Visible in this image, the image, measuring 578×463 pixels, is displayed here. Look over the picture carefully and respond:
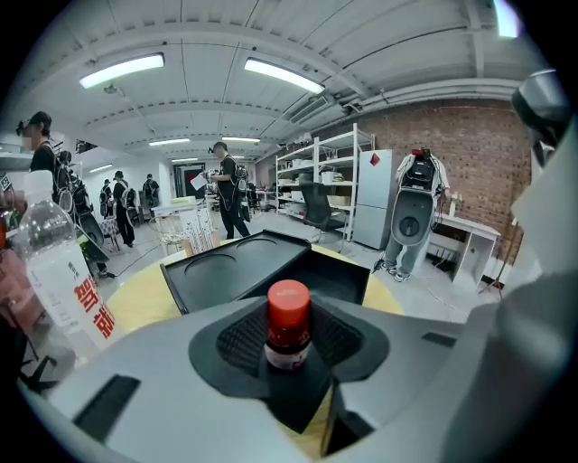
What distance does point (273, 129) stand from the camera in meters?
3.819

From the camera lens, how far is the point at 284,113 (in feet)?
8.786

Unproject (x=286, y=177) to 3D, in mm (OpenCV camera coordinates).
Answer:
(-50, -1903, 4600)

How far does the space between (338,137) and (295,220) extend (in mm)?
2393

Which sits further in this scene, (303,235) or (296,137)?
(296,137)

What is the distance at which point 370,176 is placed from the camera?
181.8cm

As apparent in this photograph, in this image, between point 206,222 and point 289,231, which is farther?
point 289,231

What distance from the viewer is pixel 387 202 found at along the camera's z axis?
66.61 inches

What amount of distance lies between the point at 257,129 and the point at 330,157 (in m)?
2.734

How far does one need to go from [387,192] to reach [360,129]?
168.9 centimetres

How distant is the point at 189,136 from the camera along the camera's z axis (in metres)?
3.352

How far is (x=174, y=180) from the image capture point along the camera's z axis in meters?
4.326

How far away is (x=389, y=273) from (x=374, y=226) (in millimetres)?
828

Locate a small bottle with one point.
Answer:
[289,311]

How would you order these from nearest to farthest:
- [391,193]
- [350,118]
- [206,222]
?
[206,222]
[391,193]
[350,118]

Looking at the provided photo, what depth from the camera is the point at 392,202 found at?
5.768 feet

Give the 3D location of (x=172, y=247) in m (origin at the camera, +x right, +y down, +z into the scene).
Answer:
(-2.036, 0.272, 1.965)

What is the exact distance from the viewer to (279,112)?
111.04 inches
